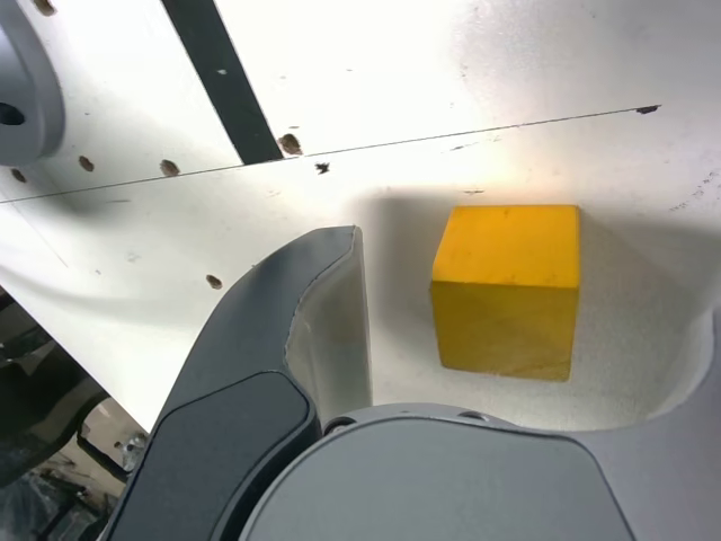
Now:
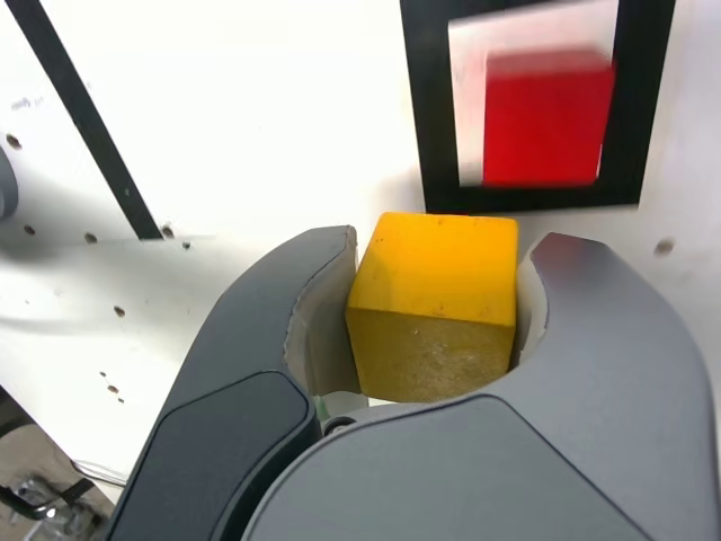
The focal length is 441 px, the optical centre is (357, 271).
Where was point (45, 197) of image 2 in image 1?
[101, 105]
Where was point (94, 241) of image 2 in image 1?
[174, 173]
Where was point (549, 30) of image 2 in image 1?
out of view
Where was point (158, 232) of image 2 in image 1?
[275, 149]
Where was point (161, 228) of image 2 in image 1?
[281, 139]
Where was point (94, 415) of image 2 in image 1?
hidden
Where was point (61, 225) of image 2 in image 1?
[127, 152]
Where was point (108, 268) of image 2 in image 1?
[197, 217]
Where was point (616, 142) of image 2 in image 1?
out of view
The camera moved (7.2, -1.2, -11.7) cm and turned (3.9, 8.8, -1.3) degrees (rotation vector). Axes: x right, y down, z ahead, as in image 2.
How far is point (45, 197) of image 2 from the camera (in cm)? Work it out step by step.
Same point in image 1: (101, 105)
Lens distortion: small
Without the rotation = (101, 105) rotated by (-3.9, -8.8, 1.3) degrees = (13, 116)
Parallax in y = 116 - 197 = -81 px
Pixels from centre = 116 - 271 = -155 px
Depth = (focal length * move down - pixels from centre * move ahead) / parallax = (441 * (-1.2) - (-155) * (-11.7)) / (-81) = (-529.2 - 1813.5) / (-81) = -2342.7 / (-81) = 28.9 cm
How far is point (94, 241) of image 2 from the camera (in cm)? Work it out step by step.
Same point in image 1: (174, 173)
Lens distortion: small
Without the rotation = (174, 173) rotated by (-3.9, -8.8, 1.3) degrees = (94, 192)
Parallax in y = 192 - 241 = -49 px
Pixels from centre = 192 - 271 = -79 px
Depth = (focal length * move down - pixels from centre * move ahead) / parallax = (441 * (-1.2) - (-79) * (-11.7)) / (-49) = (-529.2 - 924.3) / (-49) = -1453.5 / (-49) = 29.7 cm
